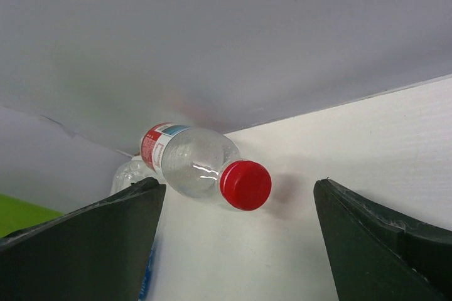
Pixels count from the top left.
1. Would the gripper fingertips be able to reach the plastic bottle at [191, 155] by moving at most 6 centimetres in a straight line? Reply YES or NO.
NO
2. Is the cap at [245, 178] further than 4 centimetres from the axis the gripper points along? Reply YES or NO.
NO
